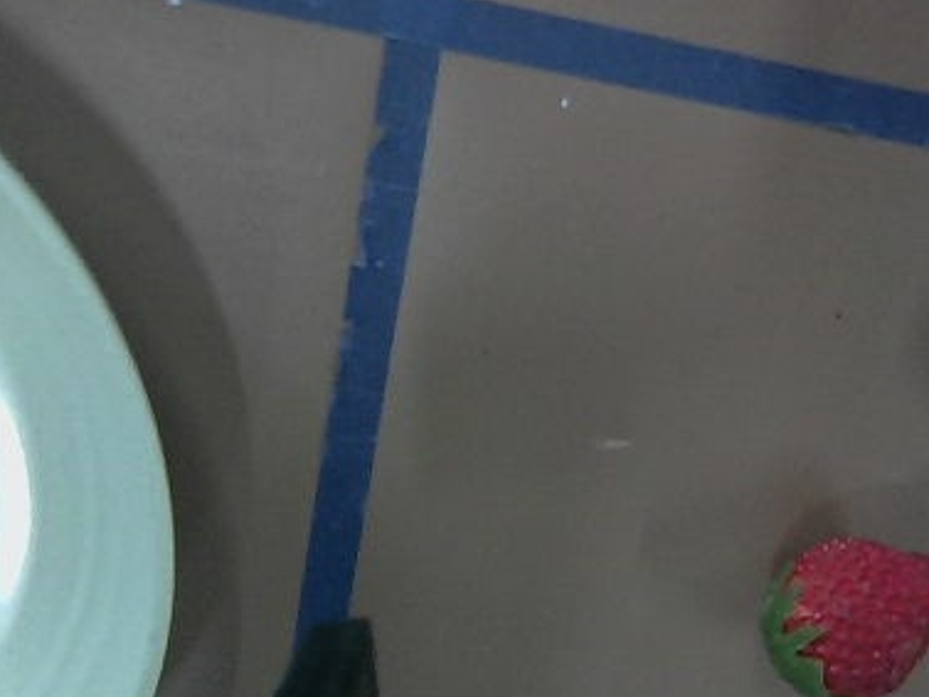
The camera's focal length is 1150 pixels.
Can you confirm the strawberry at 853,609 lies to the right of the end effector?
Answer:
yes
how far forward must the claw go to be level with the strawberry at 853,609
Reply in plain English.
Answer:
For the fingertips to be even with the strawberry at 853,609, the arm must advance 6.0 cm.
